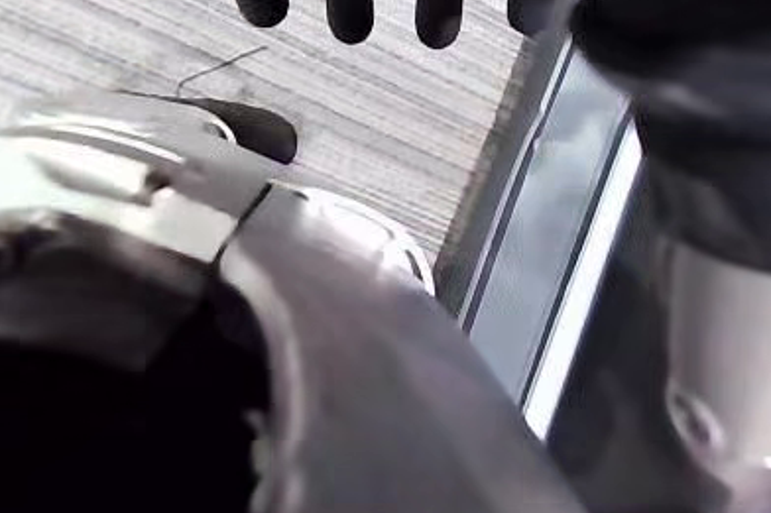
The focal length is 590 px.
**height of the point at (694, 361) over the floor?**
52.0 cm

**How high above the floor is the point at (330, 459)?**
50.5 cm

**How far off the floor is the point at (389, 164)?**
0.0 cm

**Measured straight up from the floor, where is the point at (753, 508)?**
51.9 cm

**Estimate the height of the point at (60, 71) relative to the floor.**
0.0 cm

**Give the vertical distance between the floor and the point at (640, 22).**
53.3 cm

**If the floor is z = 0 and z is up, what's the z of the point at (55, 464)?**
49.2 cm

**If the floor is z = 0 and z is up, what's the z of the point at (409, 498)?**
50.9 cm

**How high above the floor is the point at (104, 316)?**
47.2 cm

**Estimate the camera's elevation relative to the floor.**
58.7 cm

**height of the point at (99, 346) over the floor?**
47.7 cm

